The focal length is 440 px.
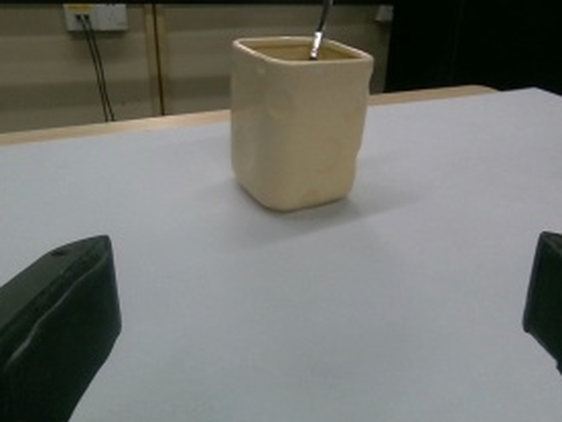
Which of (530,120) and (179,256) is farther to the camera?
(530,120)

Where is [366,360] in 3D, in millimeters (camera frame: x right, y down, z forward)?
(42, 73, 213)

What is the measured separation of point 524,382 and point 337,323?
0.092 m

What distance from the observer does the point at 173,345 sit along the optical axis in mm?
214

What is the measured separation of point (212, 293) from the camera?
0.248 m

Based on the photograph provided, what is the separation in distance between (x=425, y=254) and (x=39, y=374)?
263 millimetres

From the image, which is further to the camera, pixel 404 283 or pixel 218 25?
pixel 218 25

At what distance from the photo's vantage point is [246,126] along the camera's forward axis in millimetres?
312

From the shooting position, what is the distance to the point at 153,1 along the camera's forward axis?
3.365ft

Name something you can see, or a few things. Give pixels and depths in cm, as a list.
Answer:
- cup (301,122): 28.6 cm

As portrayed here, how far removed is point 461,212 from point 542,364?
0.490 feet

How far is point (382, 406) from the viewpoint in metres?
0.191

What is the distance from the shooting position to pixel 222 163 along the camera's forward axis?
15.47 inches

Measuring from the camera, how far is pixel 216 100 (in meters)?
1.646

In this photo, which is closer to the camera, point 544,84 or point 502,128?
point 502,128

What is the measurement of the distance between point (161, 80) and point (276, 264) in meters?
1.374

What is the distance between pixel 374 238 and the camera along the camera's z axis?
0.306m

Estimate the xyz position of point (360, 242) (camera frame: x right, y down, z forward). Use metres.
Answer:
(0.054, 0.022, 0.300)
